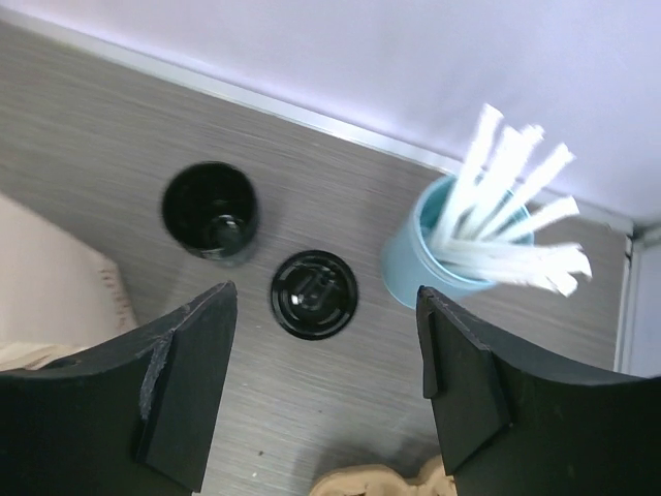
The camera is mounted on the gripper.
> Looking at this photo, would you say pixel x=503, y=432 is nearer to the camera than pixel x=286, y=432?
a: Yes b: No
a
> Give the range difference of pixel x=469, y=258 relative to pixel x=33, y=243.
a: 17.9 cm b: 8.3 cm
b
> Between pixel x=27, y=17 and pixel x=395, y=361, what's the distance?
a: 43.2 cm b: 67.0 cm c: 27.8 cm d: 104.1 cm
b
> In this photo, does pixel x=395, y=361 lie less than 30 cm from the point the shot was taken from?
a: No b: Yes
a
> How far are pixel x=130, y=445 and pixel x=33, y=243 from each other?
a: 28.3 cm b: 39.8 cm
a
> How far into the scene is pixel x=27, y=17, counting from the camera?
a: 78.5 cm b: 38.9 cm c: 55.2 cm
c
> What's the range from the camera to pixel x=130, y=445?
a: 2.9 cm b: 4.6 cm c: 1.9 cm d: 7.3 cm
d
